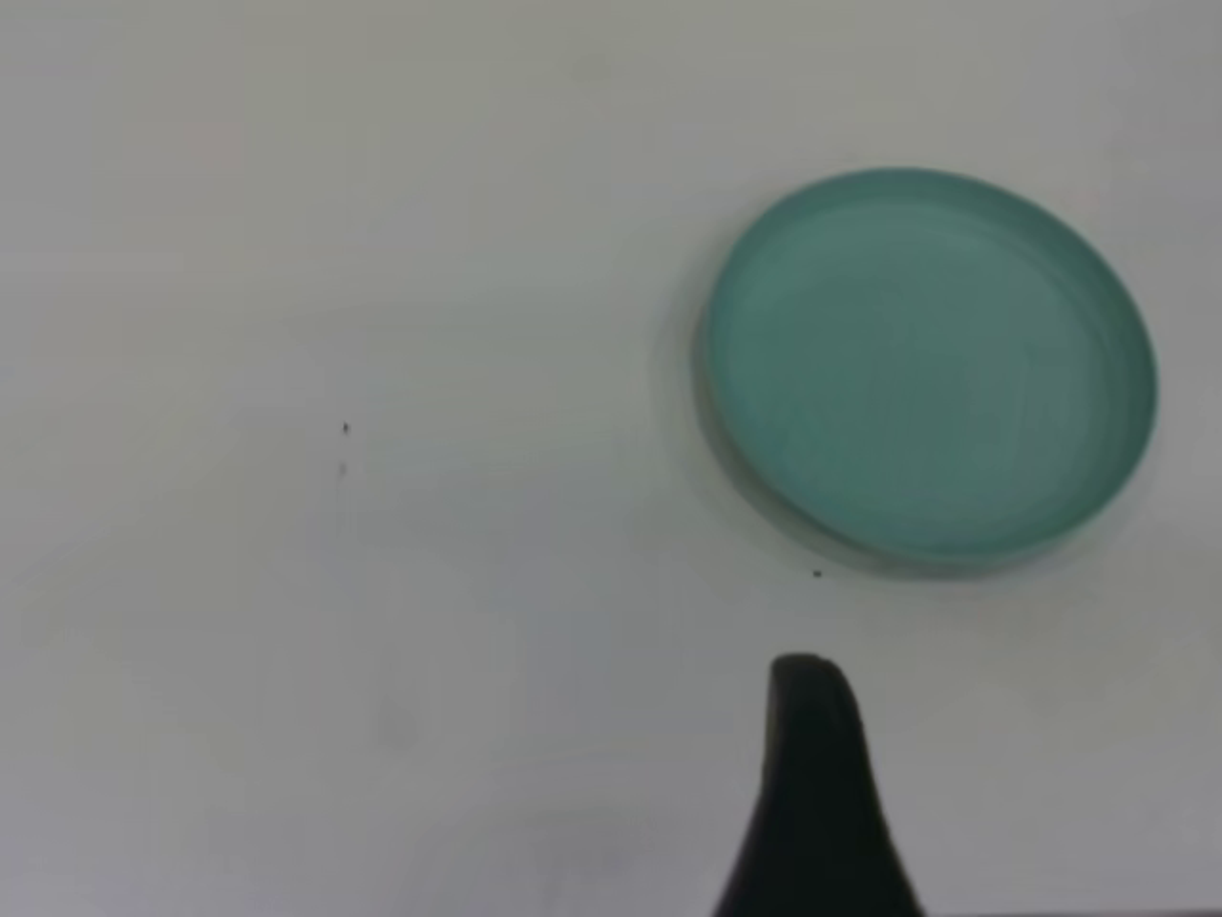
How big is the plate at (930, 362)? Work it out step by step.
Actual span: about 19.4 cm
Edges: (726, 265), (1132, 468)
Apparent span = sqrt((1132 - 726)^2 + (468 - 265)^2) = 454 px
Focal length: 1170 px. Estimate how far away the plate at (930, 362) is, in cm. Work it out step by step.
Distance from the camera = focal length * actual span / apparent span = 1170 * 19.4 / 454 = 50.0 cm
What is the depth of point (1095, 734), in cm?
45.8
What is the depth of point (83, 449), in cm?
49.2
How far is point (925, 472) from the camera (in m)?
0.50
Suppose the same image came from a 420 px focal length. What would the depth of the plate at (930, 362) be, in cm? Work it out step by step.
Distance from the camera = focal length * actual span / apparent span = 420 * 19.4 / 454 = 17.9 cm
